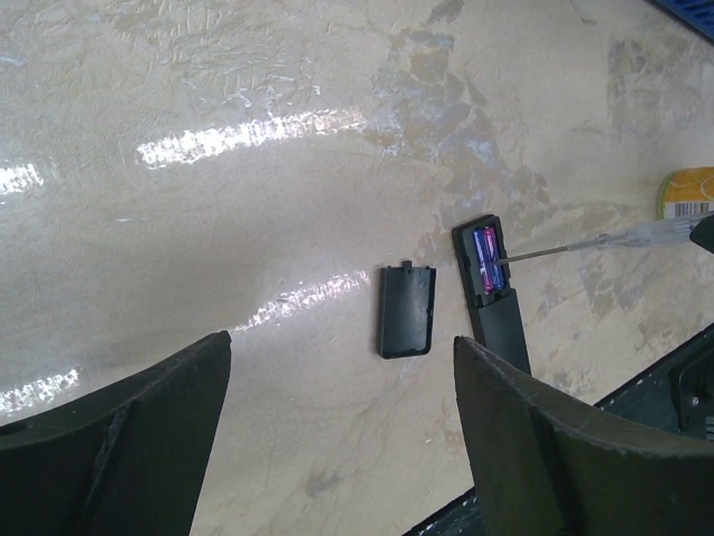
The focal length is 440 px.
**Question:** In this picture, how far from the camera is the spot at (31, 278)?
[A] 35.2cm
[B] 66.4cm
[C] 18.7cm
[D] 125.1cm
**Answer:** [C]

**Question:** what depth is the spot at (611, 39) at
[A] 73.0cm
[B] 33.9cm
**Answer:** [B]

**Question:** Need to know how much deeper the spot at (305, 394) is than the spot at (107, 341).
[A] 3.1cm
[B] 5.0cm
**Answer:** [B]

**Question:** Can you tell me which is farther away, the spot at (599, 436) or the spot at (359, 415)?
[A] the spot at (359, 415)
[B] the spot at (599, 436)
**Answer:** [A]

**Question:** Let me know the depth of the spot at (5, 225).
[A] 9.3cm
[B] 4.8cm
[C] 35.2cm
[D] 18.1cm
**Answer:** [D]

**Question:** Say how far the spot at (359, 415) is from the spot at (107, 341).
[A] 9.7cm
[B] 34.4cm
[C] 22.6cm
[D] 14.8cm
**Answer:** [D]

